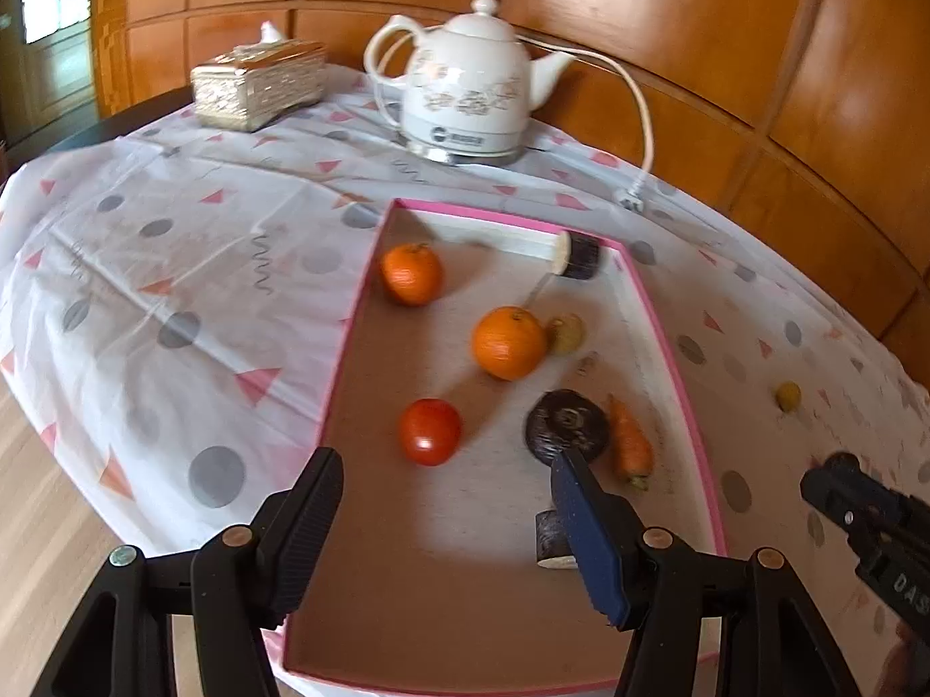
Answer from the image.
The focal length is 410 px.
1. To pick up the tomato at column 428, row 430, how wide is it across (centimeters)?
3 centimeters
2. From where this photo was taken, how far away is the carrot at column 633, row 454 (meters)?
0.19 meters
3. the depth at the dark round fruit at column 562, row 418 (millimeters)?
190 millimeters
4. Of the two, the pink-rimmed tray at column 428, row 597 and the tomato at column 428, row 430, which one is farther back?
the tomato
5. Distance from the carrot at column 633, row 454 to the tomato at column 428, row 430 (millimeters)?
105 millimeters
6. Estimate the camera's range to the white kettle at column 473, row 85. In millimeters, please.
359 millimeters
